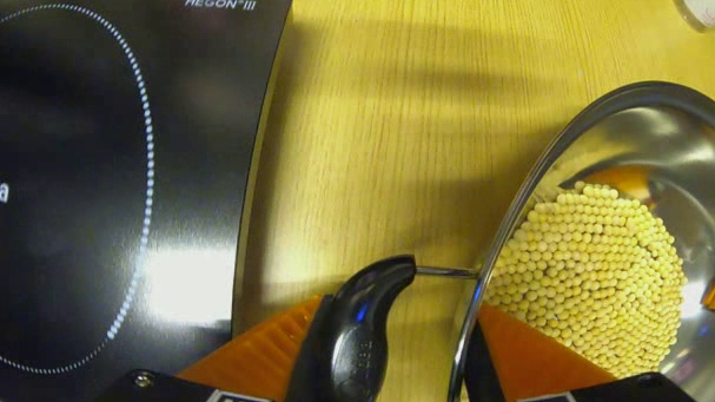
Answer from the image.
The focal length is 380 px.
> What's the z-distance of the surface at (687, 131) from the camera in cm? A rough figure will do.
15cm
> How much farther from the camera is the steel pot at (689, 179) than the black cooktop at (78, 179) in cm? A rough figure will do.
5cm
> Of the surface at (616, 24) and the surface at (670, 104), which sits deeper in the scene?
the surface at (616, 24)
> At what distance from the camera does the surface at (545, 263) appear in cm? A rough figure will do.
18cm
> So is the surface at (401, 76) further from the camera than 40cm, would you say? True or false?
false
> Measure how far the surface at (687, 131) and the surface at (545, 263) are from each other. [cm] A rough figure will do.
12cm
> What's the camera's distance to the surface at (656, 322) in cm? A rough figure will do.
17cm
